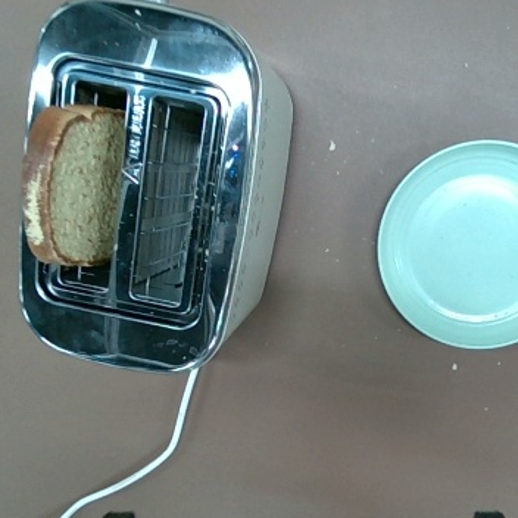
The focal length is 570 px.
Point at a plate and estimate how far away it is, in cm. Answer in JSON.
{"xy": [483, 239], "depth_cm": 55.4}
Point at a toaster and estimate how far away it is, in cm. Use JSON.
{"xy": [209, 111], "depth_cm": 36.8}
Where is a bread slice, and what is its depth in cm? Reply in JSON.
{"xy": [71, 172], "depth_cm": 35.6}
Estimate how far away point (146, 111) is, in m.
0.371
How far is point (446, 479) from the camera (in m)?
0.621
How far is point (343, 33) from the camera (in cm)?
52.3
